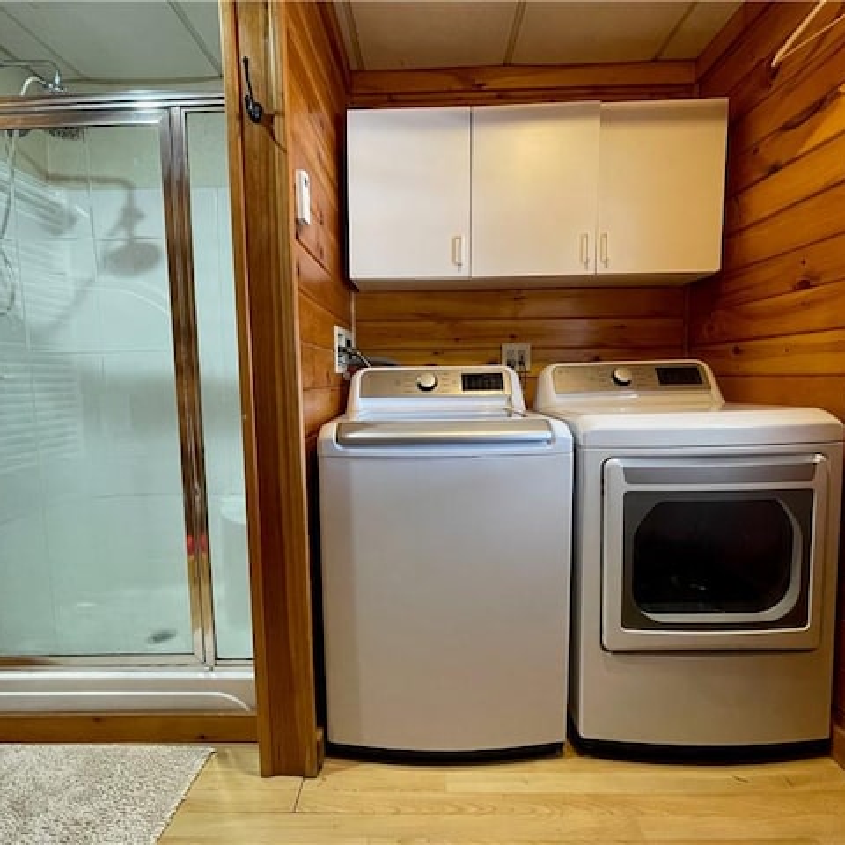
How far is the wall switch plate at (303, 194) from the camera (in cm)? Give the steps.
Edges: (302, 169), (304, 226)
Physical span ≈ 14.7 cm
Span in pixels = √((304 − 302)² + (226 − 169)²) = 57 px
Focal length ≈ 510 px
Distance = focal length × physical span ÷ span in pixels = 510 × 14.7 ÷ 57 = 131.5 cm
